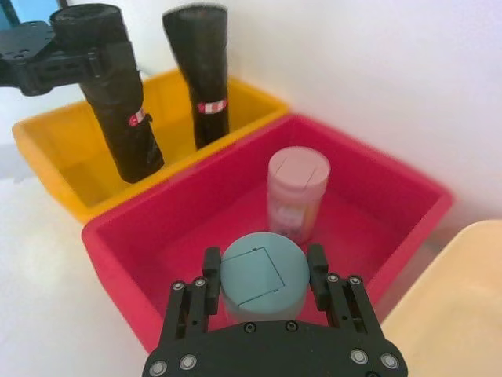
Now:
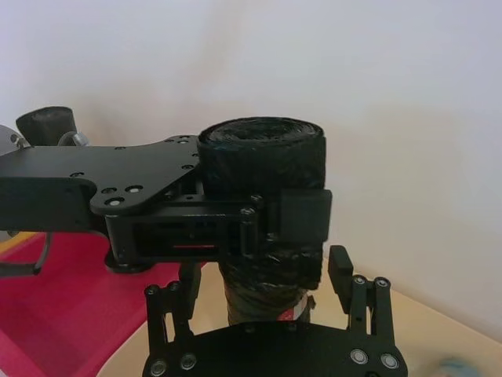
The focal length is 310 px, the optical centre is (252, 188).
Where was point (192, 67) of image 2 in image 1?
out of view
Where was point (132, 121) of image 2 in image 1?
[300, 31]
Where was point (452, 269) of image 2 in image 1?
out of view
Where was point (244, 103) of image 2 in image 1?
out of view
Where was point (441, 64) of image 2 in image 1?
out of view
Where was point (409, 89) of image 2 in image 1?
out of view
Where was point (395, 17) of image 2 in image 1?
out of view
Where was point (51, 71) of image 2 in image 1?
out of view
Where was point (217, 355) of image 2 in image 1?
on the gripper
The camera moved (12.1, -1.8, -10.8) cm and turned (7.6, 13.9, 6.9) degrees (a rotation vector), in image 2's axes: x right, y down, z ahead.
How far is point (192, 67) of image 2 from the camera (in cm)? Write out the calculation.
Same point in image 1: out of view, so can't triangulate
Estimated depth: about 33.0 cm
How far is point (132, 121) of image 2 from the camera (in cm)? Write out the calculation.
Same point in image 1: (300, 31)
Lens distortion: small
With the camera's turn undone = (300, 31) rotated by (-7.6, -13.9, -6.9) degrees = (208, 80)
Parallax in x = 208 - 132 = 76 px
Pixels from centre = 208 - 252 = -44 px
Depth = (focal length * move right - pixels from centre * move ahead) / parallax = (310 * 12.1 - (-44) * (-10.8)) / 76 = (3751 - 475.2) / 76 = 3275.8 / 76 = 43.1 cm
